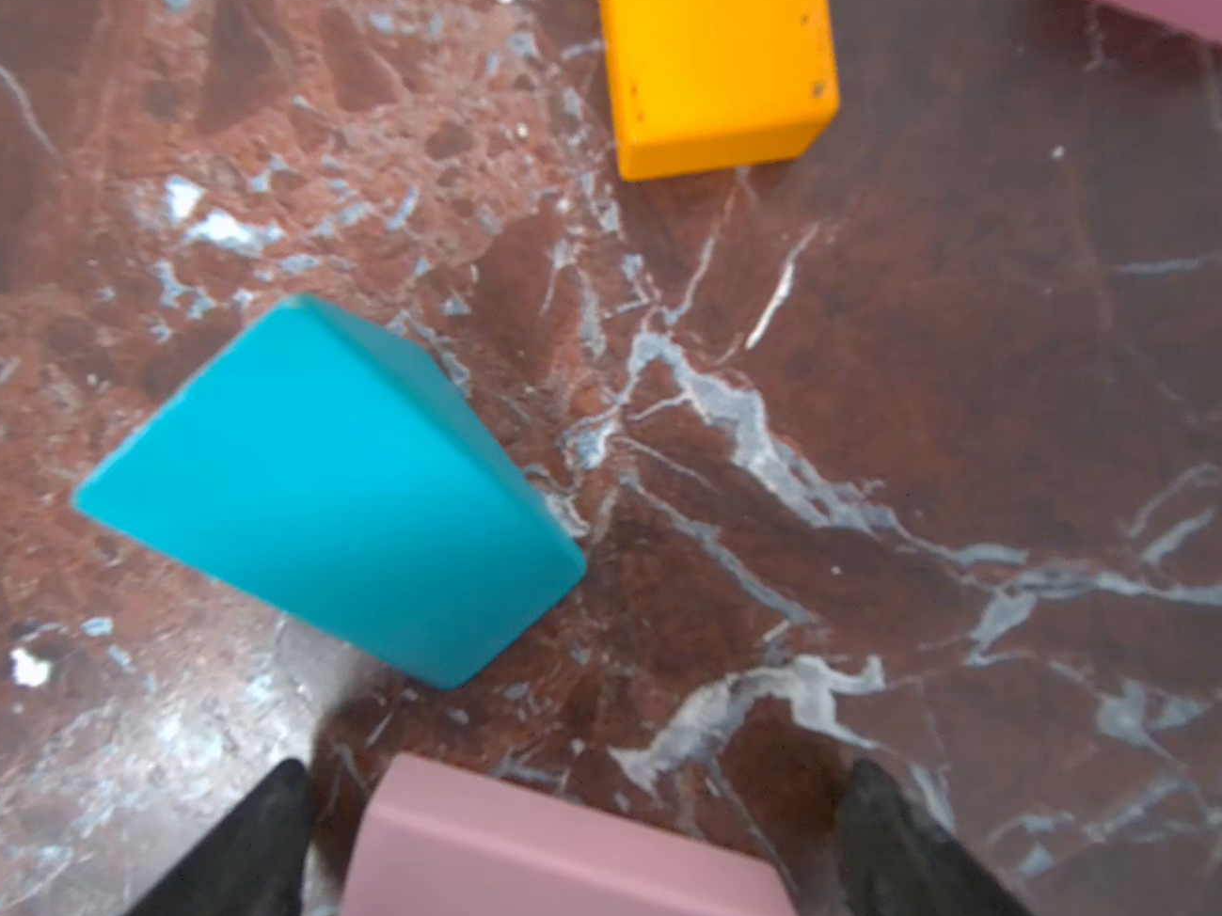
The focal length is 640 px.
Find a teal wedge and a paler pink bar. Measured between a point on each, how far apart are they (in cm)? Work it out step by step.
Teal wedge: pixel (333, 493), depth ≈ 7.2 cm
Paler pink bar: pixel (565, 884), depth ≈ 8.6 cm
Difference across the image ≈ 5.7 cm
Depth difference = 8.6 - 7.2 = 1.4 cm
Total distance = sqrt(difference across the image^2 + depth difference^2) = sqrt(5.7^2 + 1.4^2) = 5.9 cm
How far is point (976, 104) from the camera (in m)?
0.098
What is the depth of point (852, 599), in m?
0.098
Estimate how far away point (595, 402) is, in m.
0.099
